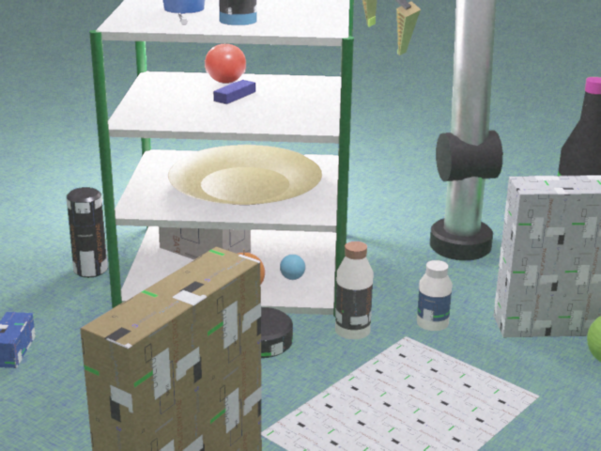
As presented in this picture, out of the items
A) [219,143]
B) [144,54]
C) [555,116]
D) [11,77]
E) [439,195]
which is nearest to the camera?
[144,54]

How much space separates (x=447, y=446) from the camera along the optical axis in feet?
3.805

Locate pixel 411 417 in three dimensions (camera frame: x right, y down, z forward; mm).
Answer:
(137, 237, 1210)

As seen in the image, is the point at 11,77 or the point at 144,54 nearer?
the point at 144,54

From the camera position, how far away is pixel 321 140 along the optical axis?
4.313ft

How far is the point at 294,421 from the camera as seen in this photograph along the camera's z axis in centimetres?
120.0

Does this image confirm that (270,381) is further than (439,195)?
No

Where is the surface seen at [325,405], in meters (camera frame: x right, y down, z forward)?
(0.031, 0.225, 1.231)

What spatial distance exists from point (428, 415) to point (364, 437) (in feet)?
0.304

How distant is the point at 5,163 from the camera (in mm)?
1939

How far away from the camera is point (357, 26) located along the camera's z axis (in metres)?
2.955

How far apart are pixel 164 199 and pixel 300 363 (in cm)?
32.4

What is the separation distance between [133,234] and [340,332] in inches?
18.23

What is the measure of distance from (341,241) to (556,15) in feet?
6.637

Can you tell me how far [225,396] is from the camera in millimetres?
1013

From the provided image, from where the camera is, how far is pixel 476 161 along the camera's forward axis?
1.525 m

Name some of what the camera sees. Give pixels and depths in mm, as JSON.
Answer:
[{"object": "box", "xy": [15, 337], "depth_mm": 1292}, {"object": "bottle", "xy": [434, 297], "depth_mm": 1371}]

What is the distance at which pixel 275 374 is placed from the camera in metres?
1.291
